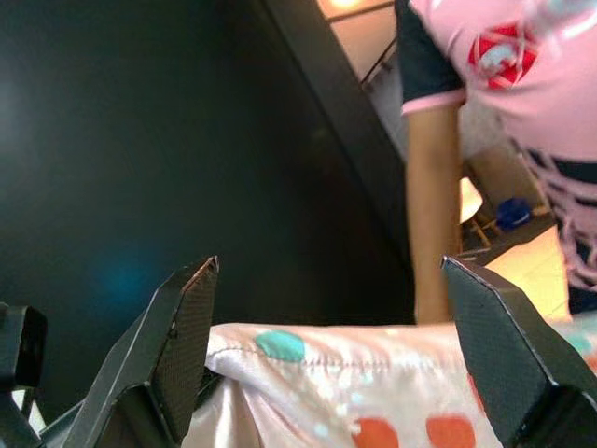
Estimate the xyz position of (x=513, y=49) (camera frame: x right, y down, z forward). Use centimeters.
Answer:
(22.2, -17.6, 38.9)

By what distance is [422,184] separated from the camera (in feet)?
1.746

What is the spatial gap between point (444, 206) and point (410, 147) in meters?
0.102

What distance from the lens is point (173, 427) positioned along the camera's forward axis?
74mm

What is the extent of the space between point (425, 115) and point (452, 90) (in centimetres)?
4.7

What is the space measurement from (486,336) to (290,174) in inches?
31.62

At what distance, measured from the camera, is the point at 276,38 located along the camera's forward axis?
3.148 ft

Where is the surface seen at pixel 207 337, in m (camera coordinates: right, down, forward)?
(-0.024, 0.030, 0.097)

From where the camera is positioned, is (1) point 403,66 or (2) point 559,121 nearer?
(2) point 559,121

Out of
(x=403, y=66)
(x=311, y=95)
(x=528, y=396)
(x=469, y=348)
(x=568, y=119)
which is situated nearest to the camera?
(x=528, y=396)

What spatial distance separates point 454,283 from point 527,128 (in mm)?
384

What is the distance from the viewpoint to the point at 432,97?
527 millimetres

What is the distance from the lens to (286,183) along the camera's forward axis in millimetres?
868

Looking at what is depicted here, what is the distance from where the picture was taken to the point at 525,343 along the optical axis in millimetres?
74

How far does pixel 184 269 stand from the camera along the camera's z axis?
0.101 meters

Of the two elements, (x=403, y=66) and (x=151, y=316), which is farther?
(x=403, y=66)

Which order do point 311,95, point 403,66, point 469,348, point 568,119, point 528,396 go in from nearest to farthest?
point 528,396, point 469,348, point 568,119, point 403,66, point 311,95

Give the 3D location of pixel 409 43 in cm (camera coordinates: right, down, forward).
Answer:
(14.9, -23.7, 50.7)

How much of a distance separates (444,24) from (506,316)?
17.57 inches

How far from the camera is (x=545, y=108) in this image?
1.245 ft

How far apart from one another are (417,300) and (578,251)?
0.643ft

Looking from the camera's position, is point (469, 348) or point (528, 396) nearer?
point (528, 396)

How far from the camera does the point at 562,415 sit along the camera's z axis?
68 mm
